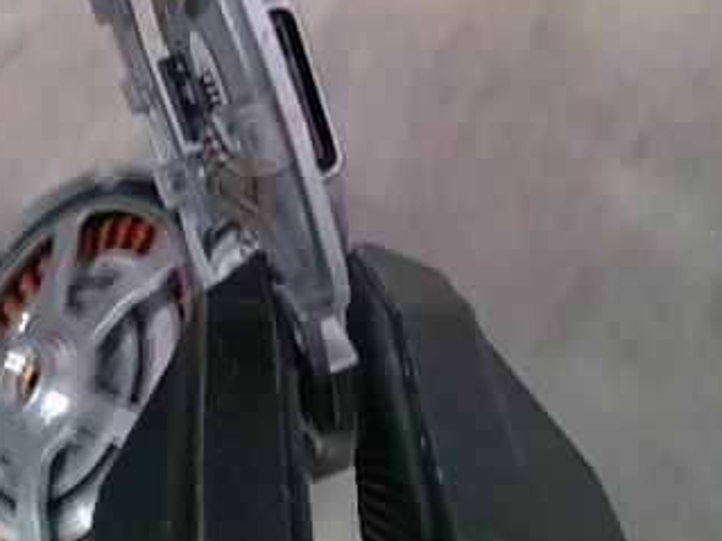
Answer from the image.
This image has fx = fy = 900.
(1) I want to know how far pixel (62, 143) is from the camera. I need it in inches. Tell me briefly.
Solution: Approximately 9.6 inches.
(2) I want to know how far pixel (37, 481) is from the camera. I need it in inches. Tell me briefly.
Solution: Approximately 6.4 inches.
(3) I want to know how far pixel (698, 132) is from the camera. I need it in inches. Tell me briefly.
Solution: Approximately 5.7 inches.
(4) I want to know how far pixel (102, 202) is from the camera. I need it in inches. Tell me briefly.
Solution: Approximately 7.2 inches.
